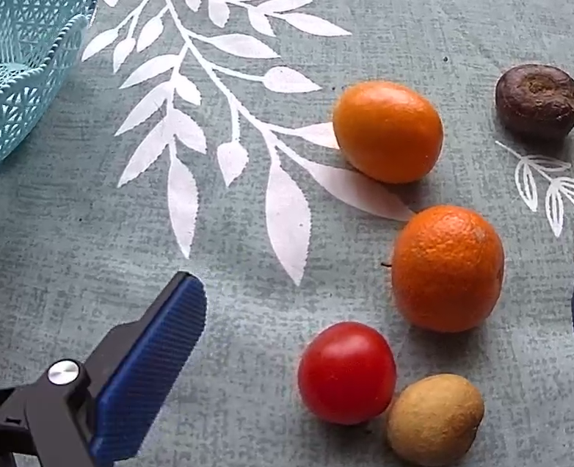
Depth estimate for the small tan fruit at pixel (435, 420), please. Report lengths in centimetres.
Depth: 10.6 cm.

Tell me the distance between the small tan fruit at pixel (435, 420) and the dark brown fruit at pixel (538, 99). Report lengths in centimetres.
~14.4 cm

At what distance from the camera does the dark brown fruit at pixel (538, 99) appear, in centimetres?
It's about 16.9 cm away.

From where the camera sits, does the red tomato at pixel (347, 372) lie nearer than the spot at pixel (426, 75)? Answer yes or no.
yes

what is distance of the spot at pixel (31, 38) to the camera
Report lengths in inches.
I'd estimate 9.2 in.

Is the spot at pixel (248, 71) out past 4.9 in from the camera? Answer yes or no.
yes

